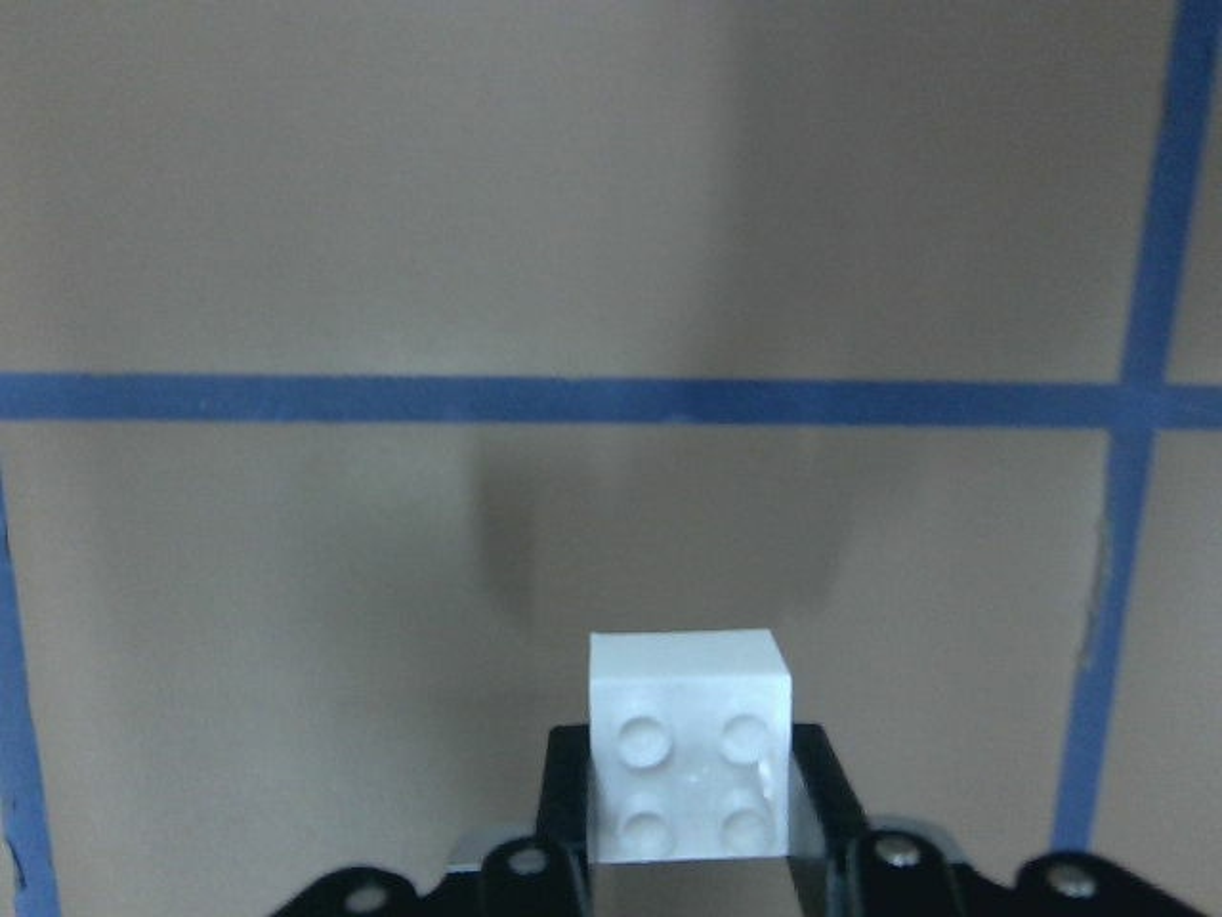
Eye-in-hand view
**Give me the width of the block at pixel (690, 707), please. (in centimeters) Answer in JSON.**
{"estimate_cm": 3.1}

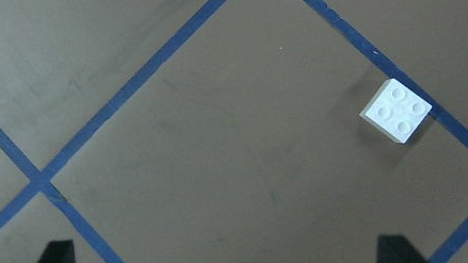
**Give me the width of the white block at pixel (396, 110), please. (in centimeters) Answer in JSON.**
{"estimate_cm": 3.4}

